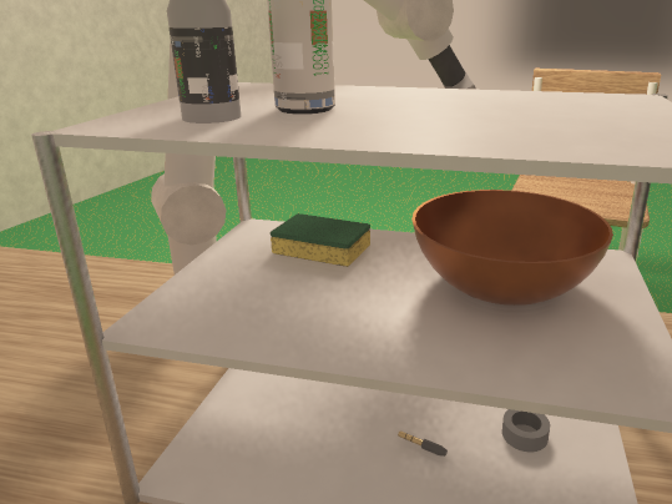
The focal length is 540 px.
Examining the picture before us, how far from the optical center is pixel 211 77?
1.366 feet

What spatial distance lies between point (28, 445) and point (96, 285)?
38.4 cm

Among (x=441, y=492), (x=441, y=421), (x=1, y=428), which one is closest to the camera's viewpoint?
(x=441, y=492)

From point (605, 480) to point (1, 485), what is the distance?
1.998 feet

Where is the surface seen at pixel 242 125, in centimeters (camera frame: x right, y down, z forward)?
(-7.1, -9.8, 42.0)

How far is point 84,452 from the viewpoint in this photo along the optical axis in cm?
62.4

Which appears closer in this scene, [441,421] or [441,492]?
[441,492]

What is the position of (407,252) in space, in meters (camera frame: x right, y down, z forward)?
(0.083, 0.001, 0.614)

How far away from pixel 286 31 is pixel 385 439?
429mm

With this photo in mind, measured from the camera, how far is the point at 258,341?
0.468 m

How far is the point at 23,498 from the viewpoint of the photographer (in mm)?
574

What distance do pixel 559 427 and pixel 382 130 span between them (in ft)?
1.359

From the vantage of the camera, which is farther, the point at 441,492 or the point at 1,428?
the point at 1,428

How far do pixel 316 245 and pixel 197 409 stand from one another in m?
0.248

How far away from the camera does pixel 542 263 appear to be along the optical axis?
423 mm

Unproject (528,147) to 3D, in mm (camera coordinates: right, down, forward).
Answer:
(125, -68, 337)

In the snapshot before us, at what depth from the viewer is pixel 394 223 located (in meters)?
2.806

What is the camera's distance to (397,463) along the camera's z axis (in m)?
0.567

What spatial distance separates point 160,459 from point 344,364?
0.922ft

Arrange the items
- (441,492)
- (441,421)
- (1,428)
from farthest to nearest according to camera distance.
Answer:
(1,428) > (441,421) > (441,492)

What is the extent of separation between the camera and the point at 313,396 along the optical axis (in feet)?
2.198

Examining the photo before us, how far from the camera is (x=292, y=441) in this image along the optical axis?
1.986 ft
